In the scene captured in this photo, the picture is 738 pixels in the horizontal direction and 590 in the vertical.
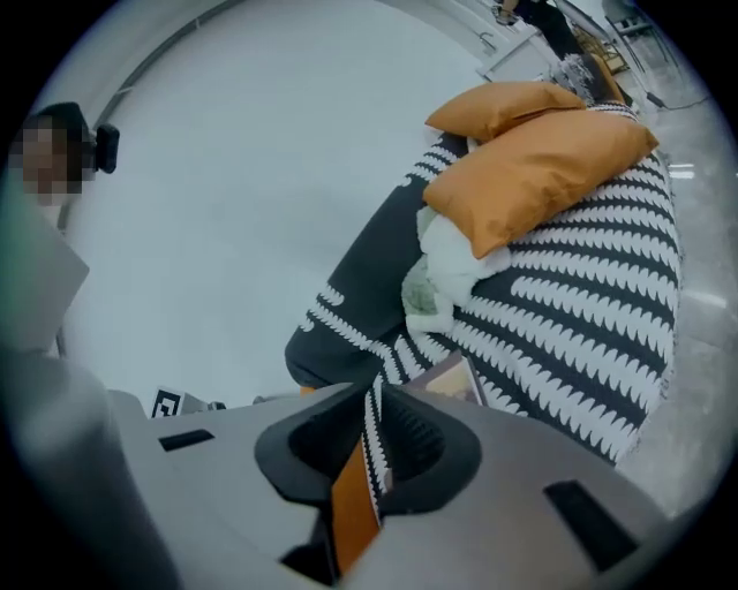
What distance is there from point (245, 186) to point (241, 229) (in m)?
0.163

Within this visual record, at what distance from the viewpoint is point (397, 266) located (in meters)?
0.549

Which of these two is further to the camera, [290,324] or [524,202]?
[290,324]

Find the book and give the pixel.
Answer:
(456, 378)

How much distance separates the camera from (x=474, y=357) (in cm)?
28.7

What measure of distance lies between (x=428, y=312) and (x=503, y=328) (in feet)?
0.667

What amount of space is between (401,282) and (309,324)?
33.8 centimetres

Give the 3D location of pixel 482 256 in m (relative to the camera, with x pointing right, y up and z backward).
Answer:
(0.177, 0.070, -0.257)

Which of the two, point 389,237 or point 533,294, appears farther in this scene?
point 389,237

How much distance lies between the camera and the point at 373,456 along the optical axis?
336mm

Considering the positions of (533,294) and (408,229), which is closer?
(533,294)

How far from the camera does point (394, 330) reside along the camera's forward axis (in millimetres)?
562

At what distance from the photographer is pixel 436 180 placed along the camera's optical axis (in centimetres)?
42.9

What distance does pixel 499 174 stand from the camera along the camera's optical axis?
0.778 feet

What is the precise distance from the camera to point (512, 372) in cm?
21.5

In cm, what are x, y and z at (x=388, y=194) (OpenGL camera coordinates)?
(4.9, 38.9, -59.1)

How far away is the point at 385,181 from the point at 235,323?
78.1cm

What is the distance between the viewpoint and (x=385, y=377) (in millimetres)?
509
